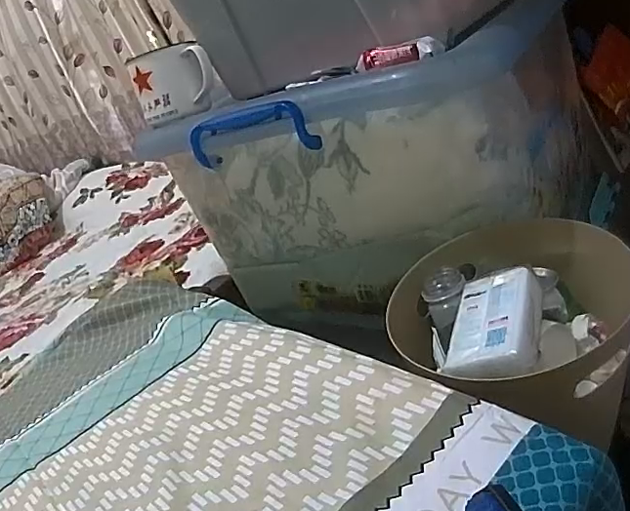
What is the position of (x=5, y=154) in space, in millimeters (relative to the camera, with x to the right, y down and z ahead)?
(-1188, -428, 2116)

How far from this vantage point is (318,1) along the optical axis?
0.582 meters

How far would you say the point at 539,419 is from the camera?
0.394 metres

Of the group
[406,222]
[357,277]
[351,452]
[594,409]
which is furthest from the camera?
[357,277]

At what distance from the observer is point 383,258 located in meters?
0.629

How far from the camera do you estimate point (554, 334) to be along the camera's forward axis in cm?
43.7

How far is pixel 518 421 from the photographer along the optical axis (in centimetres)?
33.4

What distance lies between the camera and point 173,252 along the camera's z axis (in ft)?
3.454

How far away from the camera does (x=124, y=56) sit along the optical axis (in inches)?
60.94

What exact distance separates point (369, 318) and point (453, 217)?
0.170 meters

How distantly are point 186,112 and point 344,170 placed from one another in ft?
0.720

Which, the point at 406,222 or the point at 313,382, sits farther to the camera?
the point at 406,222

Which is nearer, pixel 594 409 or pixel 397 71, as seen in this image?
pixel 594 409

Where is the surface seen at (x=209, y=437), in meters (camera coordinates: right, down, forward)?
(-0.076, 0.133, 0.423)

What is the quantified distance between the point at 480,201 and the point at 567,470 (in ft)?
1.026

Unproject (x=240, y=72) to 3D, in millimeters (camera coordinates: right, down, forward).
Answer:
(-81, -216, 680)

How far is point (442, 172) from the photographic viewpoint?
1.791 feet

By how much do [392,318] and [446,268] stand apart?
0.079 metres

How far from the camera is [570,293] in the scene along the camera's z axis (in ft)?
1.674

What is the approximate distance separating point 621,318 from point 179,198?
1.094 meters

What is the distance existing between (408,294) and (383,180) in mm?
116

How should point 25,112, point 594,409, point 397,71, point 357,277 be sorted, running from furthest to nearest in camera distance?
point 25,112
point 357,277
point 397,71
point 594,409

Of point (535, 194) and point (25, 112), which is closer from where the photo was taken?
point (535, 194)
